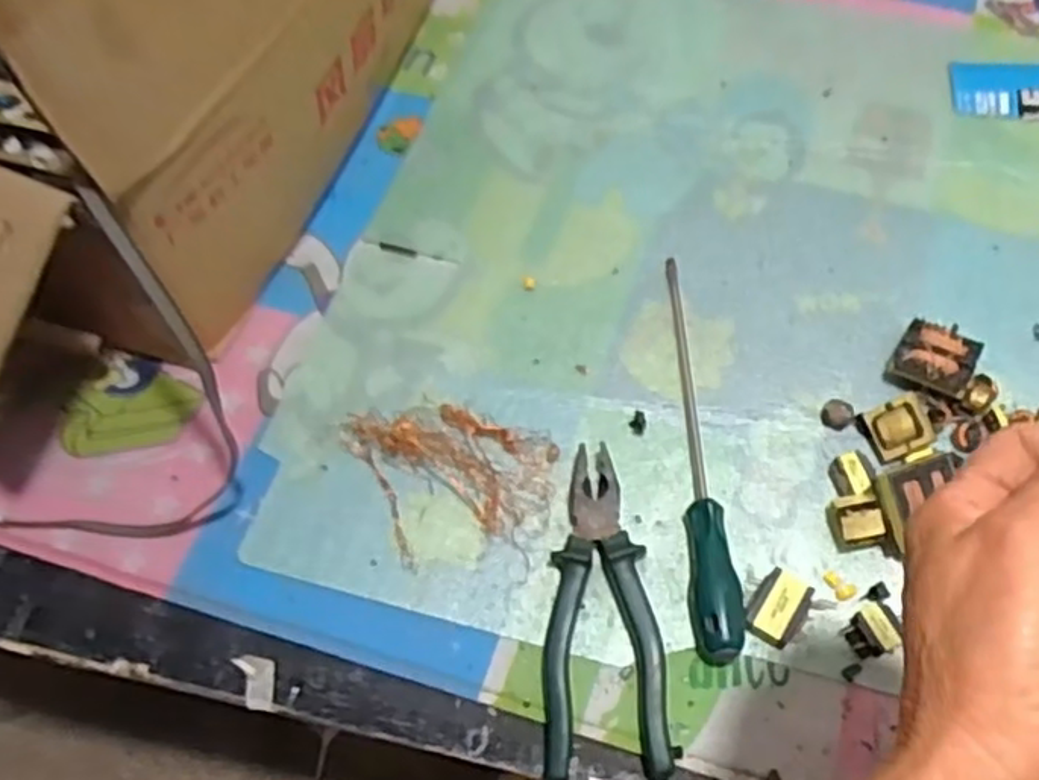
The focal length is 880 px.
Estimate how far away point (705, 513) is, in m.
0.567
